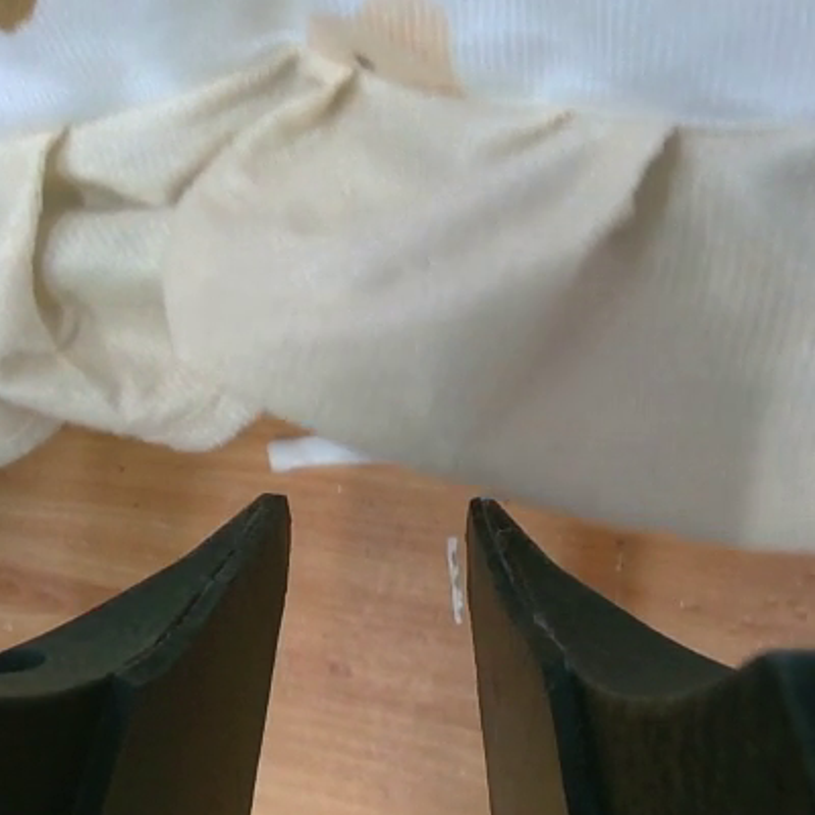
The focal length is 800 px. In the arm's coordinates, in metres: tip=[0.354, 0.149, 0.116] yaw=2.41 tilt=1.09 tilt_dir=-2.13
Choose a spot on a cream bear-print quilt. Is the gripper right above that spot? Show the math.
Cream bear-print quilt: at (653, 227)
Going straight down, the gripper lands at: (488, 540)
Offset right in the picture ≈ 0.052 m
Offset up in the picture ≈ 0.037 m
Picture right, in the arm's axes = (cos(yaw), sin(yaw)) = (cos(2.41), sin(2.41)) = (-0.744, 0.668)
Picture up, in the arm's axes = (-sin(yaw), cos(yaw)) = (-0.668, -0.744)
Move = offset right × picture right + offset up × picture up = 0.052 × (-0.744, 0.668) + 0.037 × (-0.668, -0.744) = (-0.063, 0.007) m
Target = tip + move = (0.354, 0.149) + (-0.063, 0.007) = (0.291, 0.156) m
Distance to move = √((-0.063)² + 0.007²) = 0.063 m
Lined up (within 0.02 m)? 0.063 ≥ 0.02, so no
